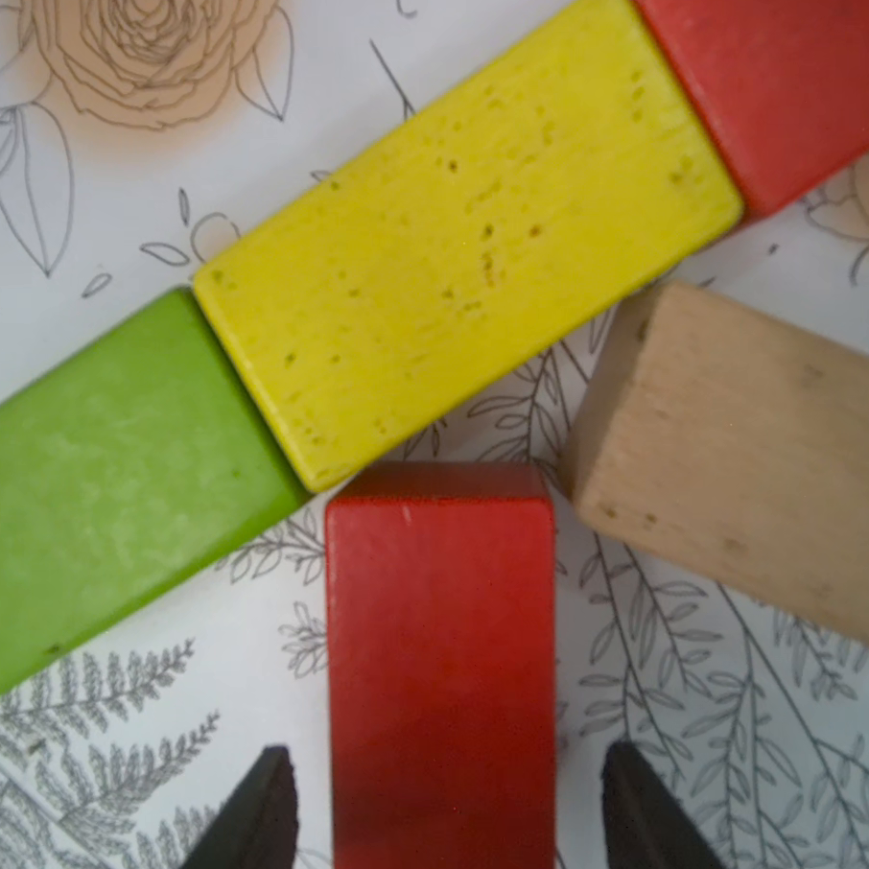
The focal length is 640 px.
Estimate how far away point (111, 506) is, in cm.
8.1
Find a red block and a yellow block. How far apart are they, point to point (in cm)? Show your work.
Red block: pixel (442, 630), depth ≈ 8.0 cm
Yellow block: pixel (466, 232), depth ≈ 7.7 cm
Offset across the image ≈ 4.5 cm
Depth offset = 8.0 - 7.7 = 0.3 cm
Straight-line distance = √(offset across the image² + depth offset²) = √(4.5² + 0.3²) = 4.5 cm
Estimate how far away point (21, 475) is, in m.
0.08
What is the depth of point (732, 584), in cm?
7.8
